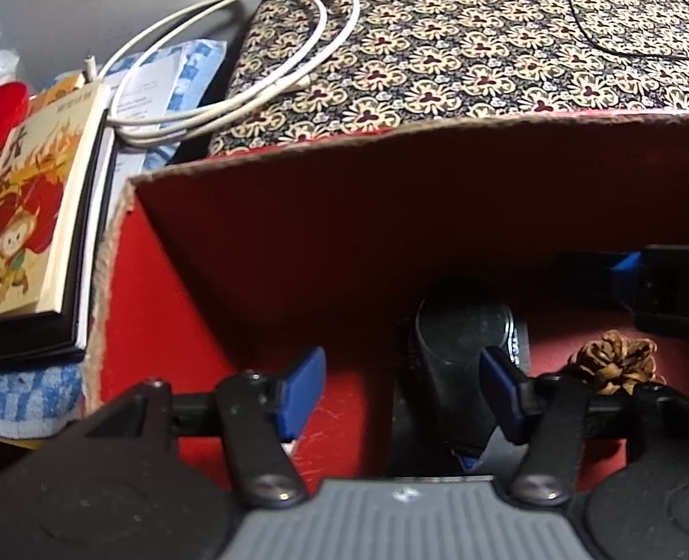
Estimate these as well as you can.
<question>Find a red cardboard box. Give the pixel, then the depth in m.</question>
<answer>[298, 242], 0.175 m</answer>
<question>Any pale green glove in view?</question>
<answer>No</answer>
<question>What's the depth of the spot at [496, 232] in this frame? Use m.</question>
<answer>0.179</answer>
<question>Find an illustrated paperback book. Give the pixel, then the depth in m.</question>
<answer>[34, 218], 0.280 m</answer>
